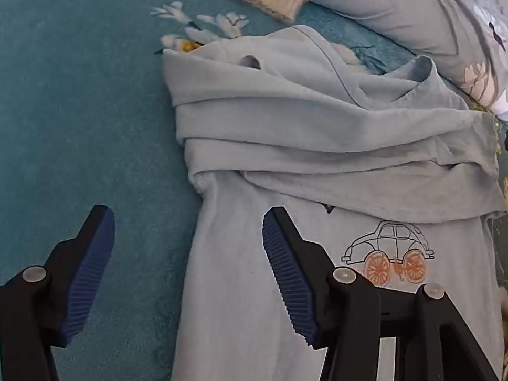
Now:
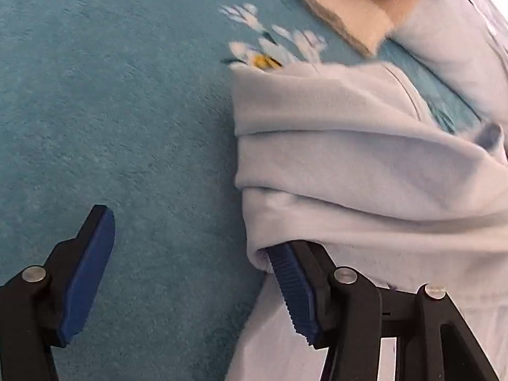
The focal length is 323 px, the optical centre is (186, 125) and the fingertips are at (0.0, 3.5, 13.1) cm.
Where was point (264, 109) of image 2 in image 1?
[187, 83]
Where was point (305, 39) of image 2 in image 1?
[227, 20]
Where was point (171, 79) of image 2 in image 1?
[117, 74]
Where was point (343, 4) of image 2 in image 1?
out of view
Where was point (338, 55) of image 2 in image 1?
[258, 27]
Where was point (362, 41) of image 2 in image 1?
[279, 11]
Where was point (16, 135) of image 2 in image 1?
[12, 135]
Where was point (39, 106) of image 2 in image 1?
[24, 112]
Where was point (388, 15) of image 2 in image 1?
out of view
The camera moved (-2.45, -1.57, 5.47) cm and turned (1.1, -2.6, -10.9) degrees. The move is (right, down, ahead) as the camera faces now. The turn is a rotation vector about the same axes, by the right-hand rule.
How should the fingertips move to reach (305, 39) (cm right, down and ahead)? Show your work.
In image 1: (227, 20)
Lens distortion: too large to triangulate
Depth: about 23.4 cm
Right of the camera: about 9.3 cm
Down from the camera: about -6.7 cm
Offset = (right, down, depth) - fingertips = (9.3, -6.7, 23.4) - (0.0, 3.5, 13.1) = (9.3, -10.2, 10.3) cm
Between the fingers? no
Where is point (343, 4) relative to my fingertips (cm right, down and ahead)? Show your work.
In image 1: out of view, so can't triangulate
Depth: about 24.0 cm
Right of the camera: about 13.5 cm
Down from the camera: about -10.4 cm
Offset = (right, down, depth) - fingertips = (13.5, -10.4, 24.0) - (0.0, 3.5, 13.1) = (13.5, -13.9, 10.9) cm
Between the fingers? no
